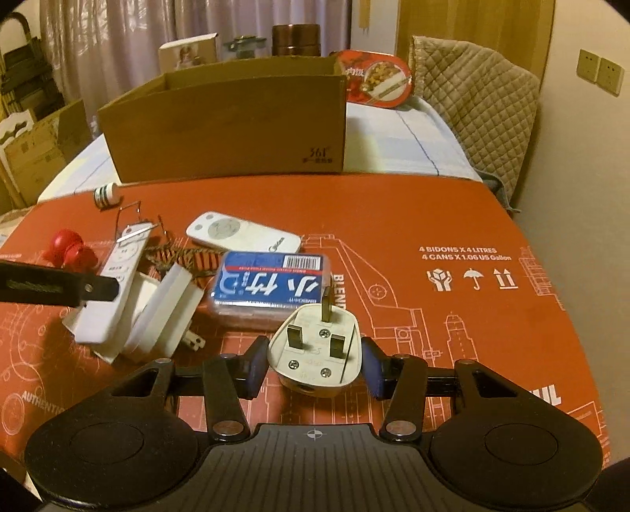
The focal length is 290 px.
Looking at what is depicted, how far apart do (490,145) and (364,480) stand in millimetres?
890

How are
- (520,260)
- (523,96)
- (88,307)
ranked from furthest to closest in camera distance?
1. (523,96)
2. (520,260)
3. (88,307)

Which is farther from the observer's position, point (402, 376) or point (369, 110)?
point (369, 110)

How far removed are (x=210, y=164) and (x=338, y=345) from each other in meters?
0.316

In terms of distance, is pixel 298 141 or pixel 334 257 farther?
pixel 298 141

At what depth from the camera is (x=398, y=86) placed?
0.521 metres

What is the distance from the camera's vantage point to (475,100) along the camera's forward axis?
59.2cm

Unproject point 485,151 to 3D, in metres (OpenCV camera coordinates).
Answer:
(0.485, -0.344, 0.686)

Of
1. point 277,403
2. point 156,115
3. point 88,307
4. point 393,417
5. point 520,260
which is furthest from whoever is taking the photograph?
point 156,115

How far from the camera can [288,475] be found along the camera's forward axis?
44mm

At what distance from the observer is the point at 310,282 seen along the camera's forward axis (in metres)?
0.201

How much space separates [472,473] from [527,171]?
102.6 centimetres

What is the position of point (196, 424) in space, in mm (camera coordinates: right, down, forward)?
(-75, 96, 159)

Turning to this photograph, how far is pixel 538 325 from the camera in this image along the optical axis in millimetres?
204

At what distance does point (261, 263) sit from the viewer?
213 mm

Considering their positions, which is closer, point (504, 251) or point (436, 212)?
point (504, 251)

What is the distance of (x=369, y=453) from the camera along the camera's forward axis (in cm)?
5.0

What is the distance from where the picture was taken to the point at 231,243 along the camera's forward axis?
0.832ft

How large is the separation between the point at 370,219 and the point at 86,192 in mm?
447

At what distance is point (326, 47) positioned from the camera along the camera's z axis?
117.9 cm

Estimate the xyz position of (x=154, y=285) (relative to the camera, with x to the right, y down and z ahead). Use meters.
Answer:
(-0.143, 0.011, 0.235)

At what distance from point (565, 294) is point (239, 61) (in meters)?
0.982

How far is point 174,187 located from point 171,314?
0.849ft
